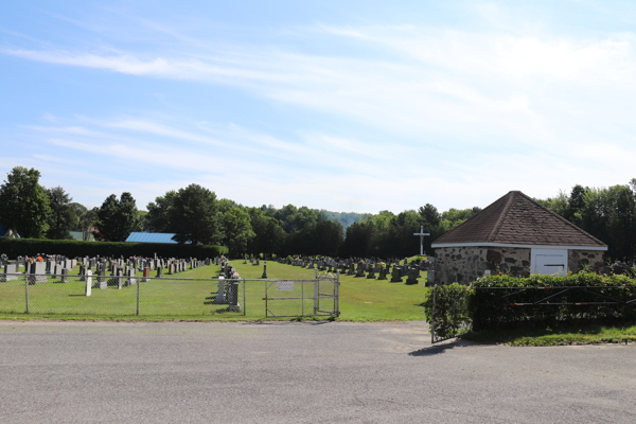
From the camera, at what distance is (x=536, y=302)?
13312mm

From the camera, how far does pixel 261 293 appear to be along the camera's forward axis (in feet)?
86.6

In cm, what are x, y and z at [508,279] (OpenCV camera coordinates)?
(526, 186, 1339)

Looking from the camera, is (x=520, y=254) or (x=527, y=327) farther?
(x=520, y=254)

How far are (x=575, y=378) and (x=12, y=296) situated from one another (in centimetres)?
2167

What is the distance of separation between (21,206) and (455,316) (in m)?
82.8

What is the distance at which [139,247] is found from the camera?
6944 centimetres

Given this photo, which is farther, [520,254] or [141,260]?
[141,260]

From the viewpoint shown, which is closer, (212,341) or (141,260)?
(212,341)

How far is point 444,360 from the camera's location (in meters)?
10.1

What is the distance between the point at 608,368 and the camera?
31.1ft

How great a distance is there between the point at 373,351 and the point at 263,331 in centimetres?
375

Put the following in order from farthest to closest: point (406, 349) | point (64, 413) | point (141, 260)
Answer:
1. point (141, 260)
2. point (406, 349)
3. point (64, 413)

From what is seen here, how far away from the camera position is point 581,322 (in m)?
13.8

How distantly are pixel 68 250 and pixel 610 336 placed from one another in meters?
67.1

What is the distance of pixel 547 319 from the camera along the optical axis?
1350 centimetres

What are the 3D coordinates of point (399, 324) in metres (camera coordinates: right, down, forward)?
(2.62, 3.64, 15.62)

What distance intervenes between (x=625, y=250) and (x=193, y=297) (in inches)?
2450

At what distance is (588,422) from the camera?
6.24 meters

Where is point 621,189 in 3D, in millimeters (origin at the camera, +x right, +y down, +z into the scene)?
(43454, -3261, 69312)

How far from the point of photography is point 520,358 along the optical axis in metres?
10.4

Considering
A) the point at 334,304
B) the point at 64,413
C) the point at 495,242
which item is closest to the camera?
the point at 64,413

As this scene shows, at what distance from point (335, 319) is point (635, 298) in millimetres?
9019
